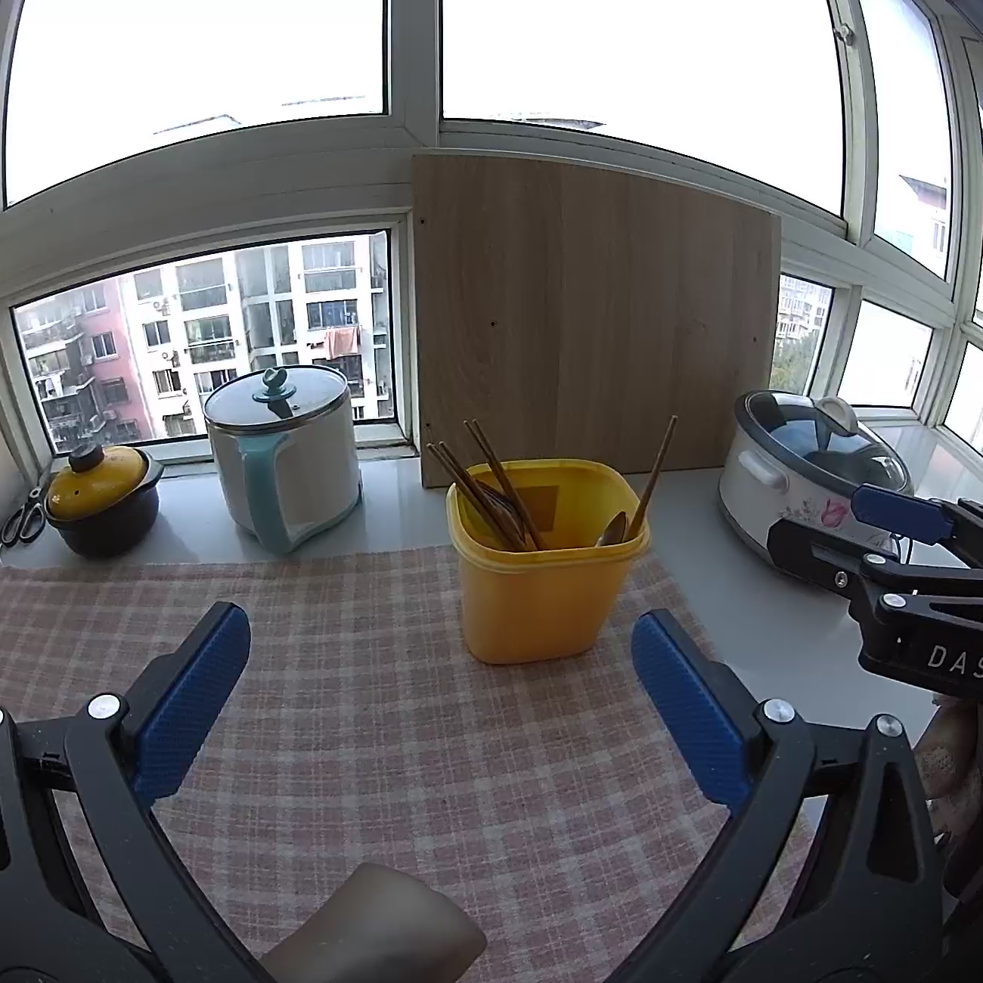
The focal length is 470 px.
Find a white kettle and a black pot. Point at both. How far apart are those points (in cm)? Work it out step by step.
White kettle: pixel (281, 432), depth ≈ 42.7 cm
Black pot: pixel (113, 530), depth ≈ 45.0 cm
Difference in the image plane ≈ 25.4 cm
Depth difference = 45.0 - 42.7 = 2.3 cm
Distance = √(difference in the image plane² + depth difference²) = √(25.4² + 2.3²) = 25.5 cm
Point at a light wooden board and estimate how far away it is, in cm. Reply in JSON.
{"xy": [587, 305], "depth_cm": 51.7}
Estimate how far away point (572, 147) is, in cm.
48.8
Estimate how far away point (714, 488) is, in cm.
58.7
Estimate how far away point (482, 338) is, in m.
0.523
